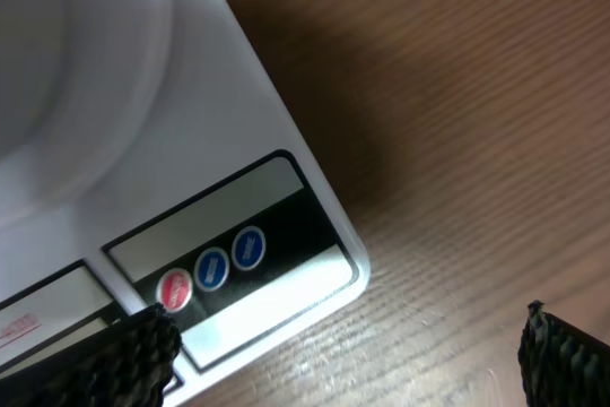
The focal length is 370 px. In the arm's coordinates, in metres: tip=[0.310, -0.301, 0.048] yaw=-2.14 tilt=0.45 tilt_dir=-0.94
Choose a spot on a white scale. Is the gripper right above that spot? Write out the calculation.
White scale: pixel (162, 199)
Spot straight below the gripper: (330, 291)
Offset right in the image ≈ -0.055 m
Offset up in the image ≈ 0.034 m
Image right, in the arm's axes = (cos(yaw), sin(yaw)) = (cos(-2.14), sin(-2.14)) = (-0.539, -0.842)
Image up, in the arm's axes = (-sin(yaw), cos(yaw)) = (0.842, -0.539)
Move = offset right × image right + offset up × image up = -0.055 × (-0.539, -0.842) + 0.034 × (0.842, -0.539) = (0.058, 0.028) m
Goal = tip + move = (0.310, -0.301) + (0.058, 0.028) = (0.368, -0.273) m
Distance to move = √(0.058² + 0.028²) = 0.064 m
Lined up (within 0.02 m)? 0.064 ≥ 0.02, so no
